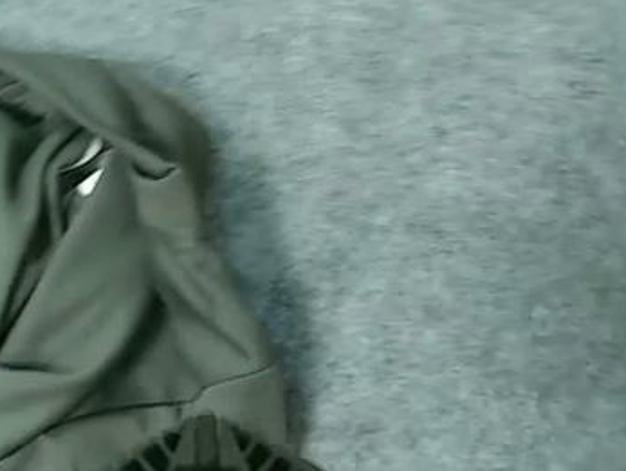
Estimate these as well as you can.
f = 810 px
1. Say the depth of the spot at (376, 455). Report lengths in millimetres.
296
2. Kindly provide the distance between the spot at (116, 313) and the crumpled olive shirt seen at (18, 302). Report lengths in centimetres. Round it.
3
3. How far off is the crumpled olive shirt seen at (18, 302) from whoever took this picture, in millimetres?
285
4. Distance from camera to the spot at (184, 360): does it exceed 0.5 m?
no
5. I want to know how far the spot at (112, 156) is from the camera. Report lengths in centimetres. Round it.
30
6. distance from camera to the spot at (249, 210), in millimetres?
322
